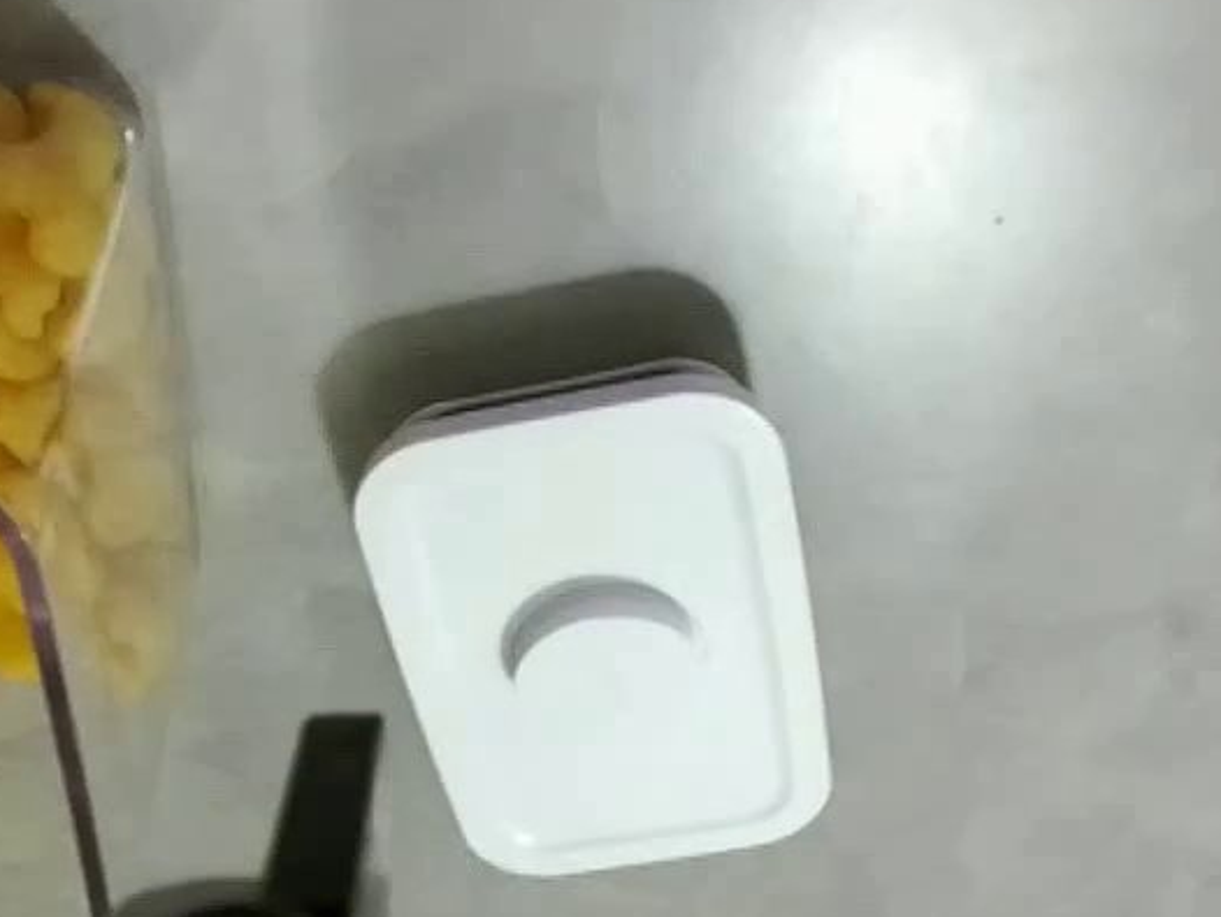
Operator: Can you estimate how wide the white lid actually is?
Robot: About 10.5 cm.
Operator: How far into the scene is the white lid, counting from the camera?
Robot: About 41.3 cm.
